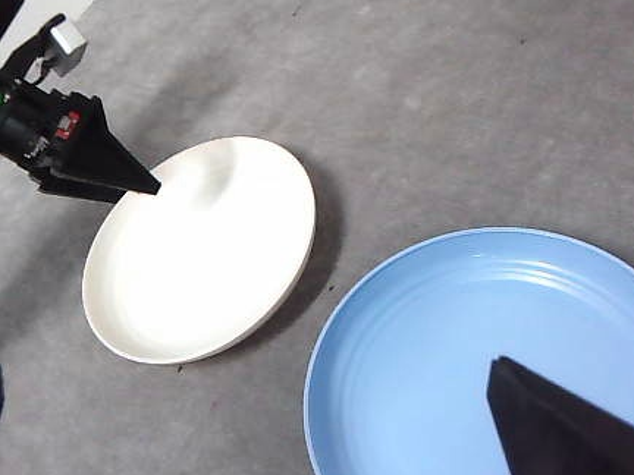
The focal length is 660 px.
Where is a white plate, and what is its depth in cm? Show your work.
Pixel: (192, 263)
Edge pixels: (103, 340), (298, 164)
Span in the image = √((298 - 103)² + (340 - 164)²) = 263 px
Actual span ≈ 19.4 cm
Distance from the camera = focal length · actual span / span in the image = 660 · 19.4 / 263 = 48.7 cm
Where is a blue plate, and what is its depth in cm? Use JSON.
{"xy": [404, 449], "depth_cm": 36.1}
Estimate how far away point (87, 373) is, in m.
0.506
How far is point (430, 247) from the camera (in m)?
0.402
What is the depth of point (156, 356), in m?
0.457
